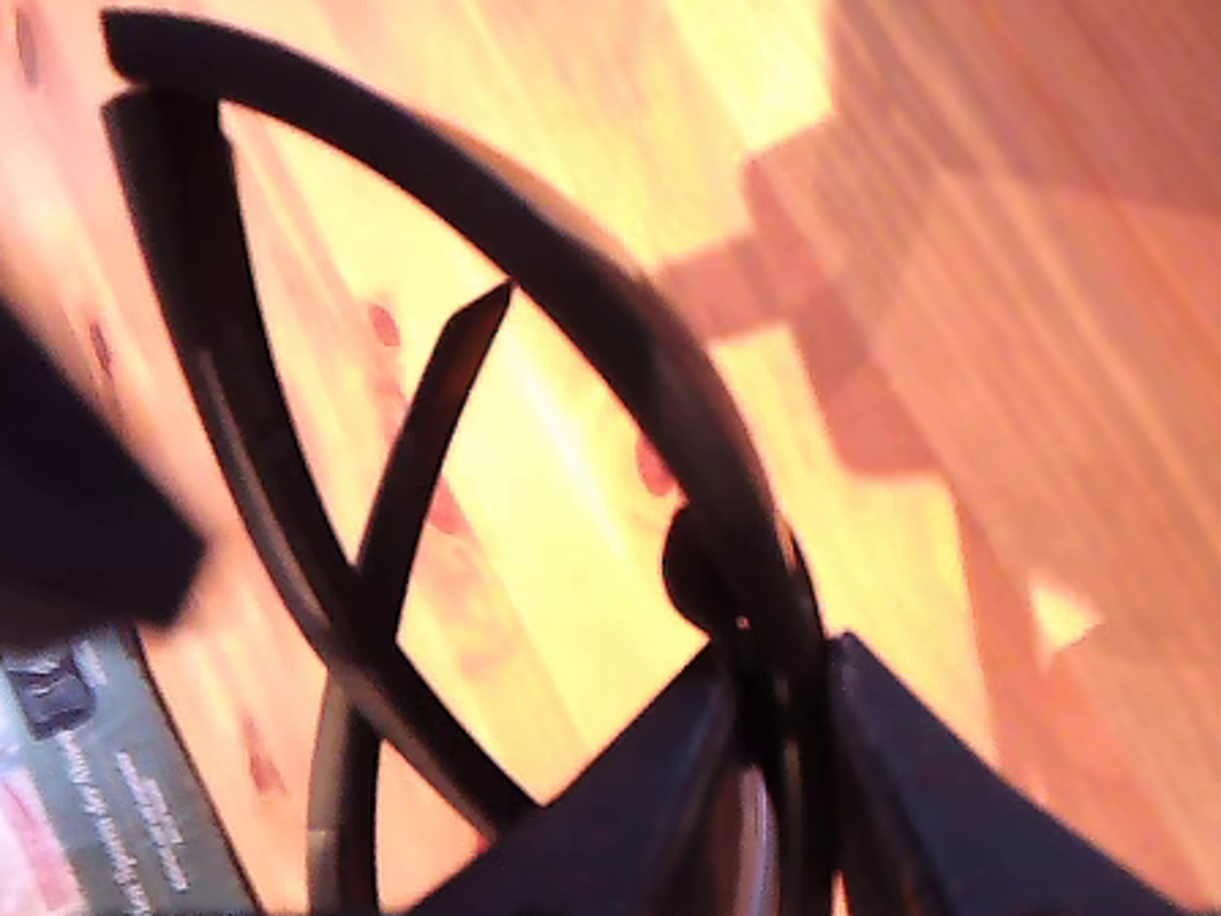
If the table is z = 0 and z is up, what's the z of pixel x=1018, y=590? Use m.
Pixel x=1018, y=590 is 0.000 m above the table.
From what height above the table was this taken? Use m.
The camera is 0.165 m above the table.
